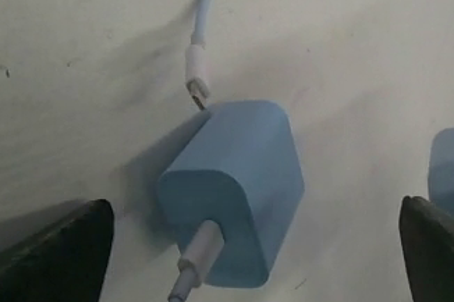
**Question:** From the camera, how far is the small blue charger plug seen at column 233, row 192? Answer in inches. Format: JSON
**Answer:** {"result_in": 5.8}

